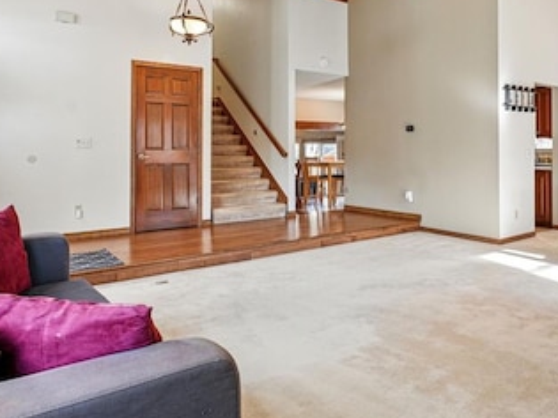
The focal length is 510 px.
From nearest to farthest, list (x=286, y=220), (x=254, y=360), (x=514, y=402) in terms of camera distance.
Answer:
(x=514, y=402), (x=254, y=360), (x=286, y=220)

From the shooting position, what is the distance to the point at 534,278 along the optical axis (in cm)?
424

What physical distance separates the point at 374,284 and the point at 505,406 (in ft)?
6.89

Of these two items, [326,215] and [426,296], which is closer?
[426,296]

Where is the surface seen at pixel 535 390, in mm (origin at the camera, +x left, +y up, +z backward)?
(-1226, -864, -2342)

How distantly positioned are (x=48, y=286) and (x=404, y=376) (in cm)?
192

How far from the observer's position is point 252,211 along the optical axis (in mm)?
7412

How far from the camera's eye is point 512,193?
5932 mm

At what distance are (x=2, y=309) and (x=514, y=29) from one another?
6.18 meters

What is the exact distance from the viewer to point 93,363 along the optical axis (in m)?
1.26

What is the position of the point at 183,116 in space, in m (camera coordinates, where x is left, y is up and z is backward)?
(1.17, 1.22, -6.76)

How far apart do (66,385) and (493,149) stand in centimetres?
558

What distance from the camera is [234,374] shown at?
1.29 m

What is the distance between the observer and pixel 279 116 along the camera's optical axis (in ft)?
25.5

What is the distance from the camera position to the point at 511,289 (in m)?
3.95

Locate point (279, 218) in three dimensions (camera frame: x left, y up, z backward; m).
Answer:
(-0.05, -0.12, -7.52)

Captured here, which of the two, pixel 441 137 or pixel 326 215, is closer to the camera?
pixel 441 137

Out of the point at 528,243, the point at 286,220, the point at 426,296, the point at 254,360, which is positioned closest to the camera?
the point at 254,360

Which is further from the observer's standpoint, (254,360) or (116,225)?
(116,225)

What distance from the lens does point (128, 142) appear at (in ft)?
21.2

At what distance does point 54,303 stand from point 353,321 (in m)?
2.34

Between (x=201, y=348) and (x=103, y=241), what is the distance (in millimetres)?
5165

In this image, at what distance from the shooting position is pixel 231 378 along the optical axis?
1.28 m
